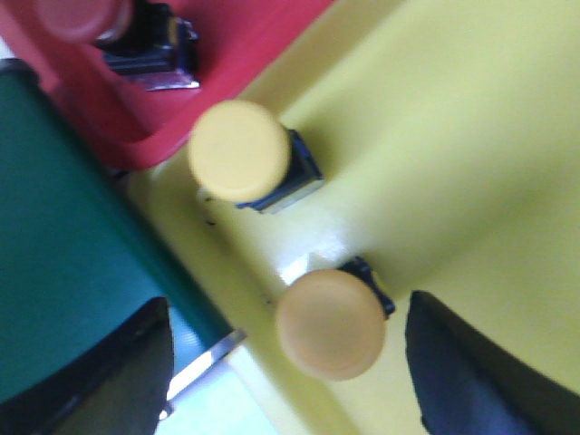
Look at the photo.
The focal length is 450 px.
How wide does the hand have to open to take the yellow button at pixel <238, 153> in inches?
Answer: 1.5
